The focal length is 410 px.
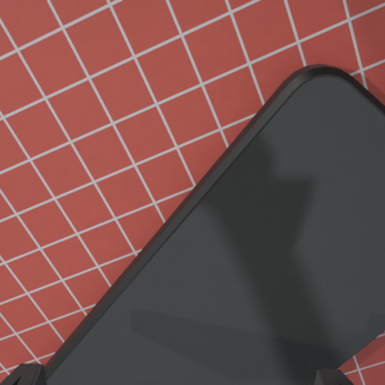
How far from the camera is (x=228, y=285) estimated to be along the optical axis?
11.7 cm

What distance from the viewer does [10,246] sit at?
0.120 m

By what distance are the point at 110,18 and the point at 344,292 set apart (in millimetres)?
97

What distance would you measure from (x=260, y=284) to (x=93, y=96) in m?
0.069

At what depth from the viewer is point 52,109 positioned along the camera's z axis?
0.340 ft

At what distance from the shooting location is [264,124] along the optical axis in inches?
3.84

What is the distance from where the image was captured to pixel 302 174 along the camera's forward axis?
103 millimetres

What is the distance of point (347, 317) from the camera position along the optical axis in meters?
0.122

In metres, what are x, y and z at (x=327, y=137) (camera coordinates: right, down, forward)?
(0.033, -0.013, 0.099)

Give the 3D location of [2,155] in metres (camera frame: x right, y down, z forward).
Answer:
(-0.050, -0.010, 0.109)

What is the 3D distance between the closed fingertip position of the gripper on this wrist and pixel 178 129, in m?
0.061

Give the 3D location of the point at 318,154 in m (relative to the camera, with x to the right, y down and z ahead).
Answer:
(0.031, -0.009, 0.101)

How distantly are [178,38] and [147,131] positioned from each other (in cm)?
2.4

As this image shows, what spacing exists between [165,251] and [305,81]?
56 mm

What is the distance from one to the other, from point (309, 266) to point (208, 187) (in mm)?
38

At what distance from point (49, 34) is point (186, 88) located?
1.36 inches

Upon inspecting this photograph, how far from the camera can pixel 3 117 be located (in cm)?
10.4

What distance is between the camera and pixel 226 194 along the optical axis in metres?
0.105

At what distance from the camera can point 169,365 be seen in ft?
0.425
